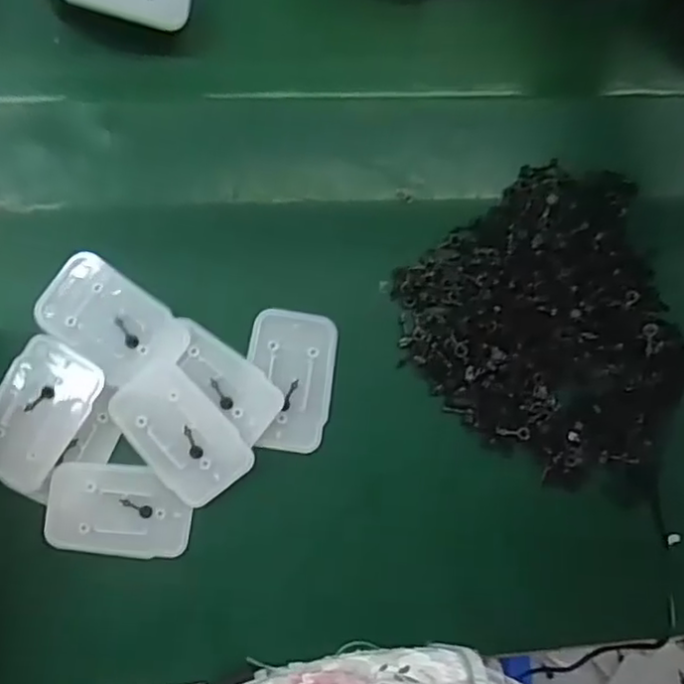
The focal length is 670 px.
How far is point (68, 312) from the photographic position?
31.2 cm

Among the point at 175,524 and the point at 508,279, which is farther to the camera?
the point at 508,279

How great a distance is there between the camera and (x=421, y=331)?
1.160 ft

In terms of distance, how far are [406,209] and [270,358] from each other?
101 mm

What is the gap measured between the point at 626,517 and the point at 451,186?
0.656 ft

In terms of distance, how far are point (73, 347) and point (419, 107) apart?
0.212 meters

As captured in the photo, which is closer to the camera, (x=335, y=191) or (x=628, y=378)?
(x=335, y=191)

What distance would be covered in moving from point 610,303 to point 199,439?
225 millimetres

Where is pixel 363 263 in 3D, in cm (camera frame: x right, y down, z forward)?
(1.0, -3.9, 34.8)

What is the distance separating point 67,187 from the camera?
317mm

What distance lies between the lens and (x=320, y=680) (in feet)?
0.728

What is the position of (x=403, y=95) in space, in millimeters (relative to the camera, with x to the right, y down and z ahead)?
(30, -124, 360)

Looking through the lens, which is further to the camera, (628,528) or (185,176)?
(628,528)

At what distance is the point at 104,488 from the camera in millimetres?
312

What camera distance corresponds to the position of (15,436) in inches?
11.90

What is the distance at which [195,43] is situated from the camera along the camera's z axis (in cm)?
35.0

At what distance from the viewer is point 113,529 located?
31.4 cm

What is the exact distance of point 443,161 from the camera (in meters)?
0.359

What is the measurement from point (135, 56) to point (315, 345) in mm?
171

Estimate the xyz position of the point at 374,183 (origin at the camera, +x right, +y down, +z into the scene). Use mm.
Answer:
(15, -79, 349)
